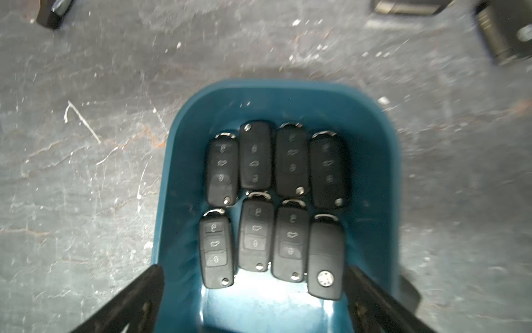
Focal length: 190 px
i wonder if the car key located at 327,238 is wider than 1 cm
Yes

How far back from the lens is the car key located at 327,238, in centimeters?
16.7 cm

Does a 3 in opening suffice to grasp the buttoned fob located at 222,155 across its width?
Yes

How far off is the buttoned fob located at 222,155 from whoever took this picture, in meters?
0.183 m

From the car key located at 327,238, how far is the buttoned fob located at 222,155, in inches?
4.8 in

